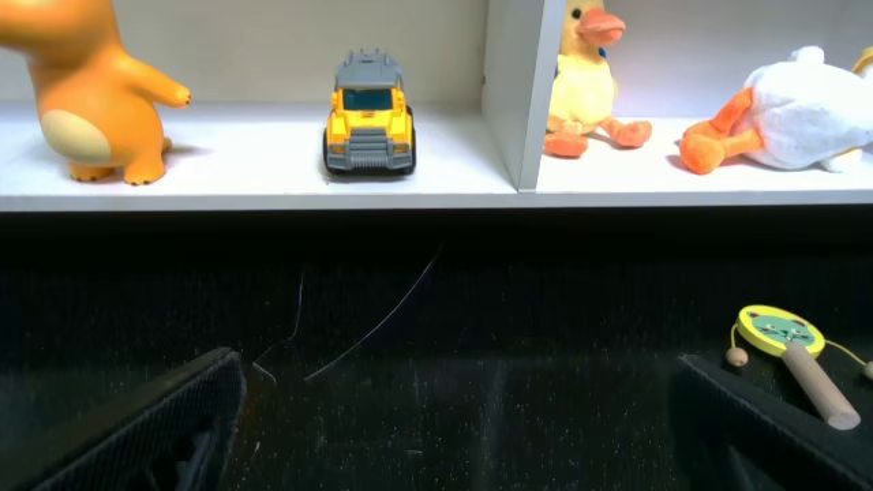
**Question:** i wonder if the truck seen at (x=367, y=115) is wider than 24 mm
**Answer:** yes

**Question:** Depth reading at the truck seen at (x=367, y=115)? Use millimeters. Just the number.
**Answer:** 280

